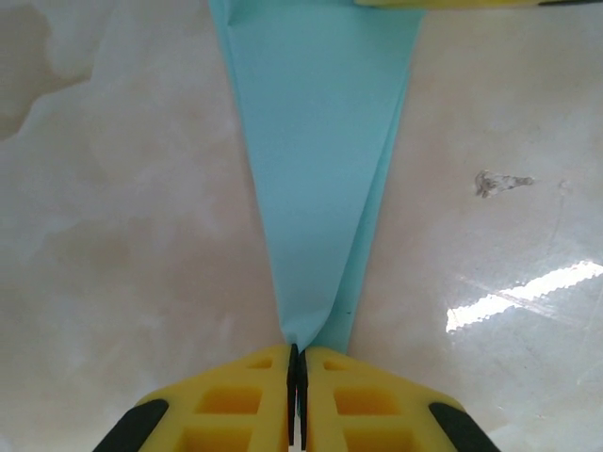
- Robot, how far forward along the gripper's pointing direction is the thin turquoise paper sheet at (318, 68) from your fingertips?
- about 2.4 cm
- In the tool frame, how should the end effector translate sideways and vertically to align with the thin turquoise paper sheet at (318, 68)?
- right by 0.4 cm, then up by 6.8 cm
